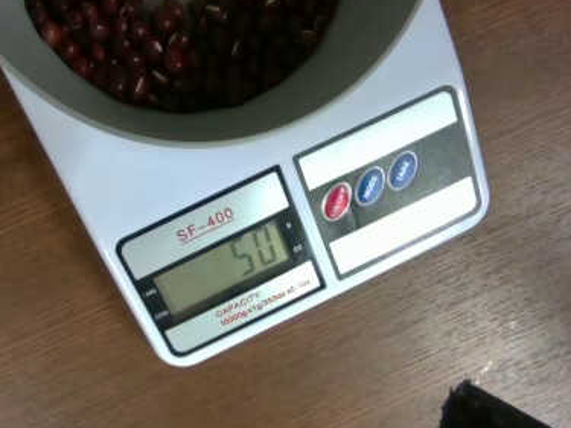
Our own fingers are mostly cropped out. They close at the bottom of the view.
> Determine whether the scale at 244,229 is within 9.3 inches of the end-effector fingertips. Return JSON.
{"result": true}
